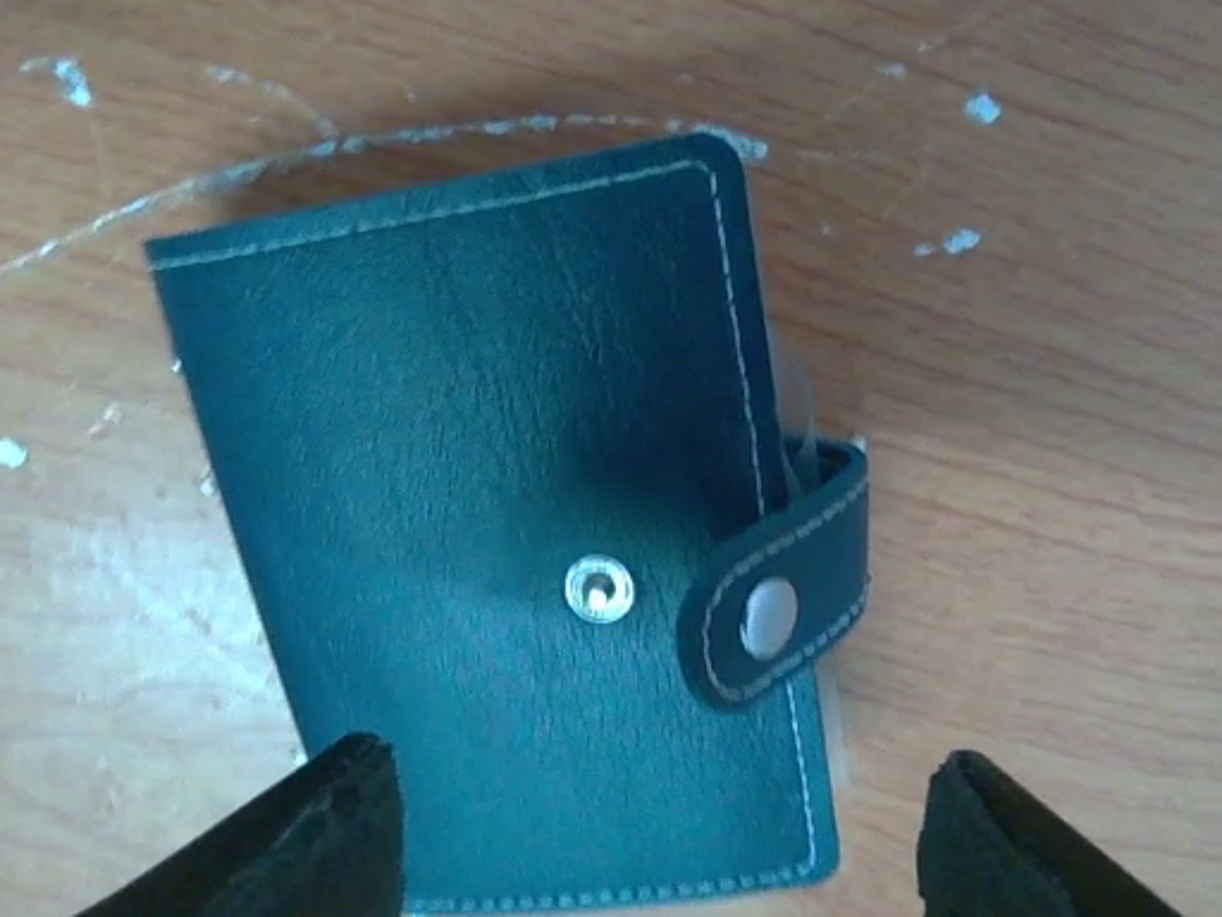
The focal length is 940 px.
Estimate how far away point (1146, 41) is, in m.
0.124
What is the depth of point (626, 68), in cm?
12.6
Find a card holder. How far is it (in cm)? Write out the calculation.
Location: (540, 562)
Edges: (258, 605), (866, 483)
Size in the image = sqrt((866 - 258)^2 + (605 - 483)^2) = 620 px
Real size ≈ 8.3 cm
Depth = focal length * real size / size in the image = 940 * 8.3 / 620 = 12.6 cm
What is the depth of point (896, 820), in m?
0.160
